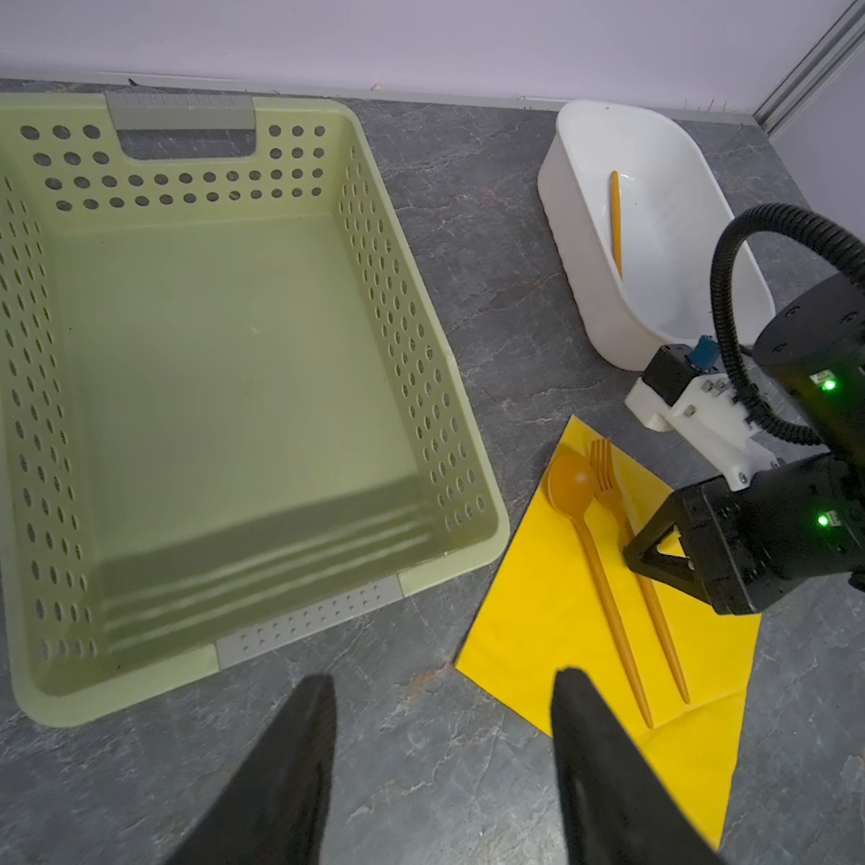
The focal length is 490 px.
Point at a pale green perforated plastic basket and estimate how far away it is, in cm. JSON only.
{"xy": [241, 463], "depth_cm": 30.4}
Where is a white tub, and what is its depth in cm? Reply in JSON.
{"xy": [674, 256], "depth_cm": 49.7}
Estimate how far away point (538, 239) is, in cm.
46.0
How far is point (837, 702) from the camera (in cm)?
37.4
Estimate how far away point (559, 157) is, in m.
0.426
